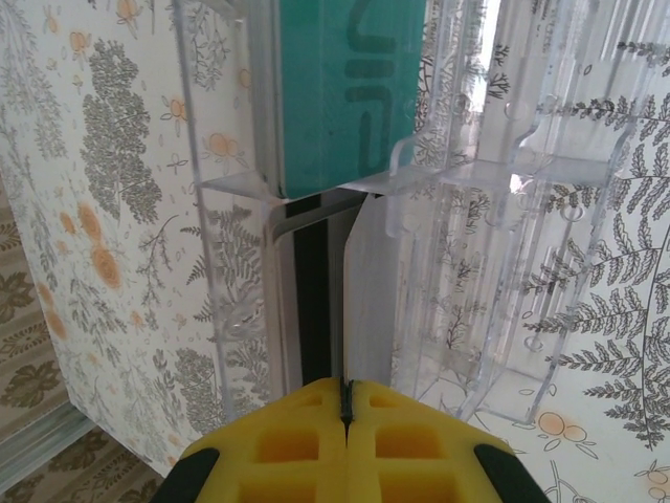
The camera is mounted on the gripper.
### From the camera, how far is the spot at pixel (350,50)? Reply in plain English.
Somewhere near 9.4 centimeters.

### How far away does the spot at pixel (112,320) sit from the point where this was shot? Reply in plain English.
I'd estimate 38.9 centimeters.

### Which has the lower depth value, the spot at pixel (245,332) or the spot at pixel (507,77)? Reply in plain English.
It's the spot at pixel (507,77).

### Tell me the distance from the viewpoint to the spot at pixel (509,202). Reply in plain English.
Roughly 16.3 centimeters from the viewpoint.

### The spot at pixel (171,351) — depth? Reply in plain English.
I'd estimate 35.1 centimeters.

